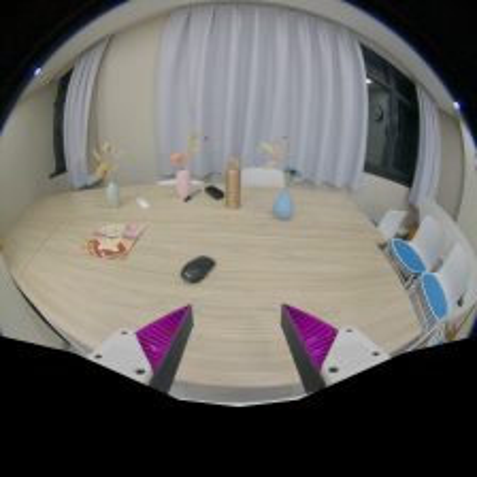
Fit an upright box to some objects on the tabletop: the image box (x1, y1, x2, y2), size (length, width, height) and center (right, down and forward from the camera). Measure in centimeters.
black computer mouse: [181, 256, 215, 283], [9.4, 5.4, 3.2], [-11.0, 8.6, 49.8] cm

